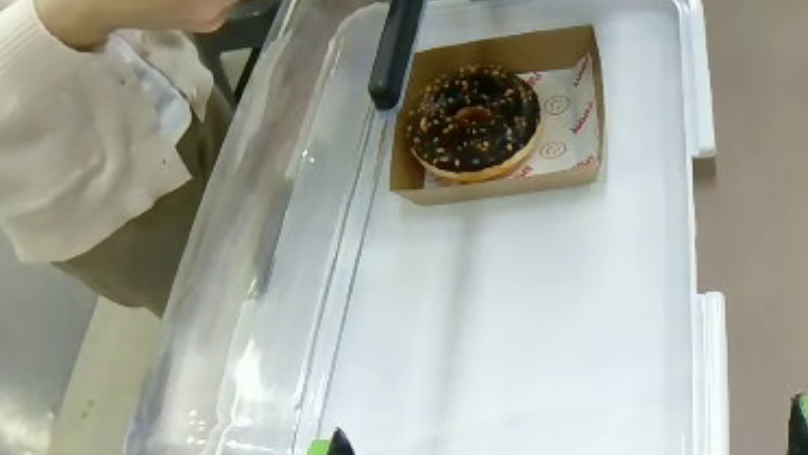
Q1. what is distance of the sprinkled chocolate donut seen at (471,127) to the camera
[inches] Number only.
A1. 20.9

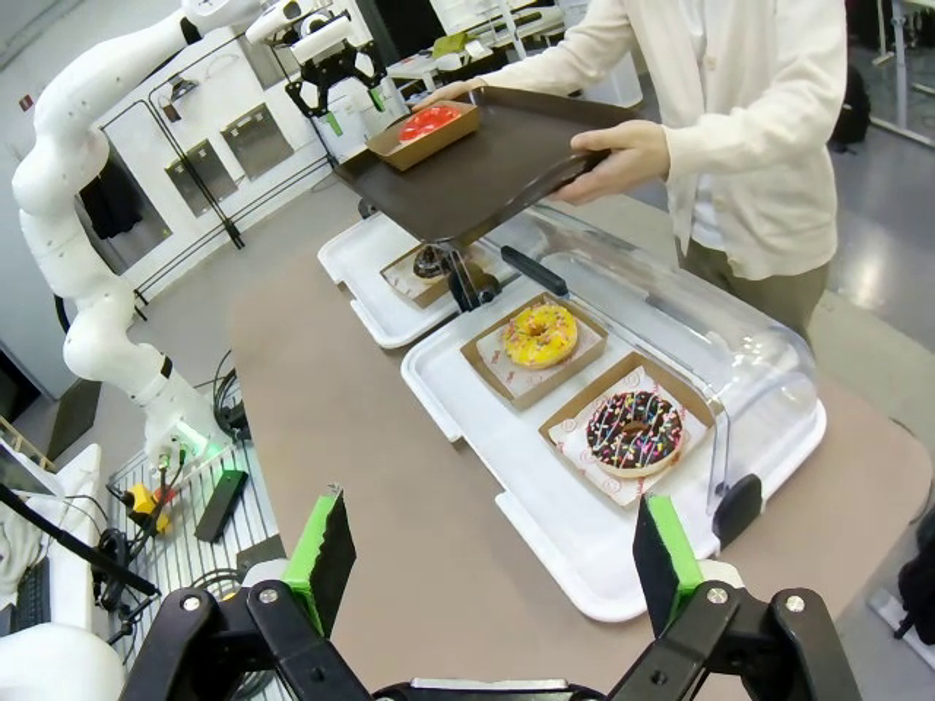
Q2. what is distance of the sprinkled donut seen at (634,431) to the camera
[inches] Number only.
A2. 19.2

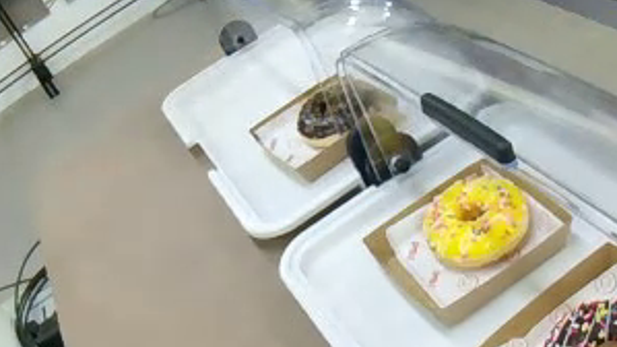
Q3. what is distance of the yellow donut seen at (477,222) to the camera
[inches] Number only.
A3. 24.9

